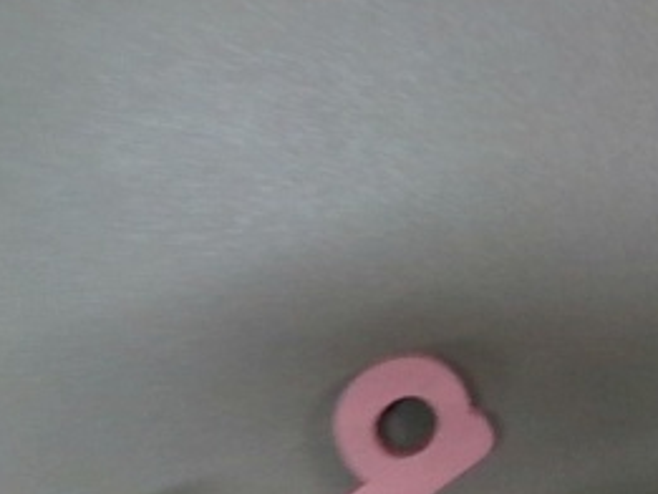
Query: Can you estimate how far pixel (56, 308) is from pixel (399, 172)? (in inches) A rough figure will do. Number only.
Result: 3
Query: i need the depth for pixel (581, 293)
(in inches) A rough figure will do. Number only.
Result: 7
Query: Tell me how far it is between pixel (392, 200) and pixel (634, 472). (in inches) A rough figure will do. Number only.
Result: 3
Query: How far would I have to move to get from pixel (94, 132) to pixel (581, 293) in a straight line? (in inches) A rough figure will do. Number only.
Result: 4
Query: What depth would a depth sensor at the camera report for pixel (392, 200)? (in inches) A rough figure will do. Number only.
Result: 7
